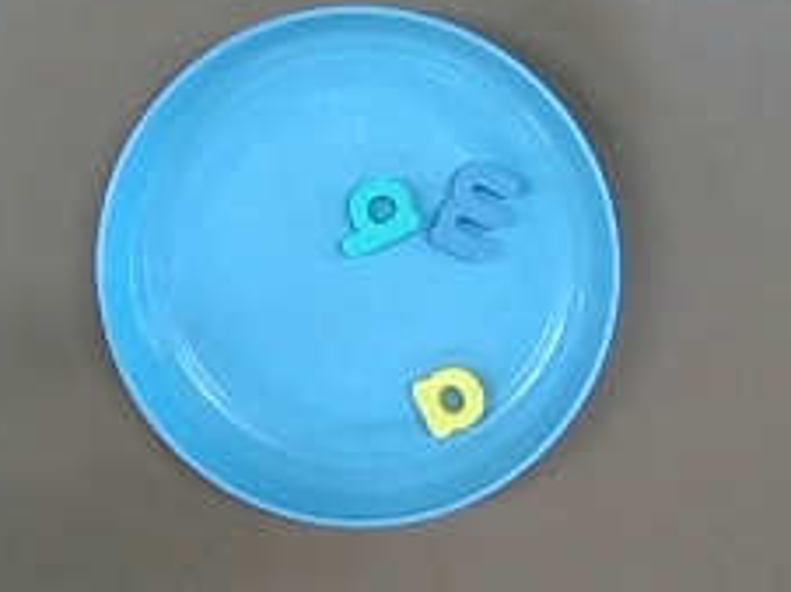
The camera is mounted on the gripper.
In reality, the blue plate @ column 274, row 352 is 19.7 cm wide.
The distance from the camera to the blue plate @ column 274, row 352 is 53.5 cm.
